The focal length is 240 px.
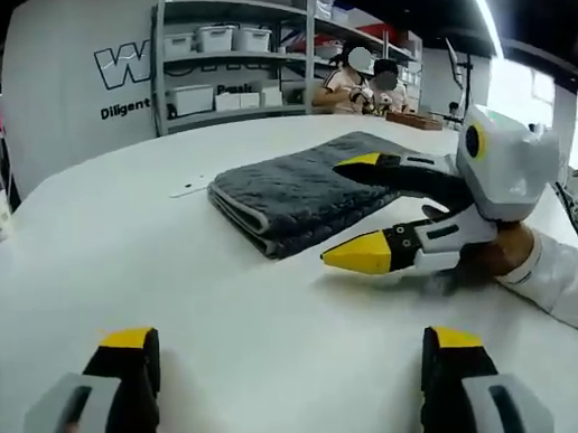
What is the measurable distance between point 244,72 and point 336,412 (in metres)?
2.99

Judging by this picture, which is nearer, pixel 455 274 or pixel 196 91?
pixel 455 274

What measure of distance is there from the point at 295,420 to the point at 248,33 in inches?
93.12

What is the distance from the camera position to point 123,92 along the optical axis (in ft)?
5.50

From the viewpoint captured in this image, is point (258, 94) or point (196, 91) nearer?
point (196, 91)

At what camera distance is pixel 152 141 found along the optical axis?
0.70 meters

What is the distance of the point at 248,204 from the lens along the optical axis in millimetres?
219

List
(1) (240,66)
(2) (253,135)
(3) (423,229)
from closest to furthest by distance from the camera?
1. (3) (423,229)
2. (2) (253,135)
3. (1) (240,66)

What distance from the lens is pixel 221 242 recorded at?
21.2 cm

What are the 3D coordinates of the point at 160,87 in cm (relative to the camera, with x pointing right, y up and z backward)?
(-98.9, 101.0, -143.9)

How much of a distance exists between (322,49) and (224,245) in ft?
10.42

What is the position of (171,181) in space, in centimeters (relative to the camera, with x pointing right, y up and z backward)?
(-18.9, 5.8, -34.7)

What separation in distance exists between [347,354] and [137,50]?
2.73 meters

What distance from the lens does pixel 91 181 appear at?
0.39 meters

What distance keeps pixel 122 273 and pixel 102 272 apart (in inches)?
1.06

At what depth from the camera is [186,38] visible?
1.47m

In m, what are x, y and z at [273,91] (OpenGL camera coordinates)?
(-0.167, 1.396, -2.367)

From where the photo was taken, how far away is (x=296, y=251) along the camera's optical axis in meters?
0.20

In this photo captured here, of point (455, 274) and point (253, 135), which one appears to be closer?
point (455, 274)

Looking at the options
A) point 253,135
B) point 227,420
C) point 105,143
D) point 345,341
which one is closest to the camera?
point 227,420

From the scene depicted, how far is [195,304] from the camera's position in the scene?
14.9 centimetres

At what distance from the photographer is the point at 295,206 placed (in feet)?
0.69

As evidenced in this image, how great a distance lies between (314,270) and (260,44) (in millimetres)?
2310
